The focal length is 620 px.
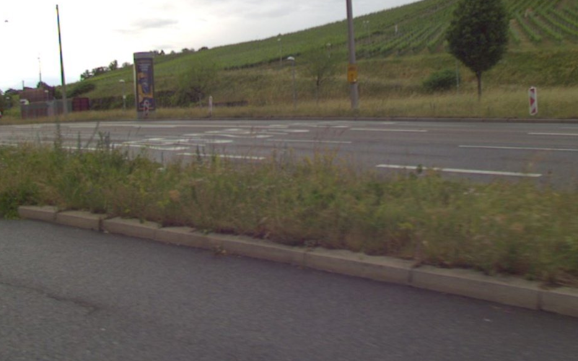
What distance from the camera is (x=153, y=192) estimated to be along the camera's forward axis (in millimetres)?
8141

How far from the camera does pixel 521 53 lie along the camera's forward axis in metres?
59.2

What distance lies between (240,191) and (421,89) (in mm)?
48846

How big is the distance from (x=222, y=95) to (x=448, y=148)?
58610mm

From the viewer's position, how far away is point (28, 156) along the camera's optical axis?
11.8 metres

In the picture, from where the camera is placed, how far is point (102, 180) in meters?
9.33

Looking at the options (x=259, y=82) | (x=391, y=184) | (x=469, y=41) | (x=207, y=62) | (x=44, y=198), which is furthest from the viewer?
(x=259, y=82)

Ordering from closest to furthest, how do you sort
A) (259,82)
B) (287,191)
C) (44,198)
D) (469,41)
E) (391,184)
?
(287,191) < (391,184) < (44,198) < (469,41) < (259,82)

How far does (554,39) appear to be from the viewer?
7223cm

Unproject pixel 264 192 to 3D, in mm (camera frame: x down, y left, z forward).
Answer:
(142, 320, 7974)

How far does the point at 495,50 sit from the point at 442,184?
3015 cm

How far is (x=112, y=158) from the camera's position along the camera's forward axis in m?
11.4

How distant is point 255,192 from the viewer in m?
8.08

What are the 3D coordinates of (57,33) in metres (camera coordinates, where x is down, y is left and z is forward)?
(-14.31, 23.27, 59.77)

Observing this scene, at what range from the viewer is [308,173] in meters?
8.94

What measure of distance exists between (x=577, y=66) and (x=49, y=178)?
2053 inches

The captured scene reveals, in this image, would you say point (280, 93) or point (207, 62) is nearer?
point (207, 62)

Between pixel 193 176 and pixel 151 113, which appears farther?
pixel 151 113

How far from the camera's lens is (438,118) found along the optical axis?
26685mm

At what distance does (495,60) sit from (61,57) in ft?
141

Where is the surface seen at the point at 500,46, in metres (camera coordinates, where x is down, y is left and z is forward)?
(-7.45, -11.99, 35.27)

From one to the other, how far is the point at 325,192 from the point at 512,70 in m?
54.7
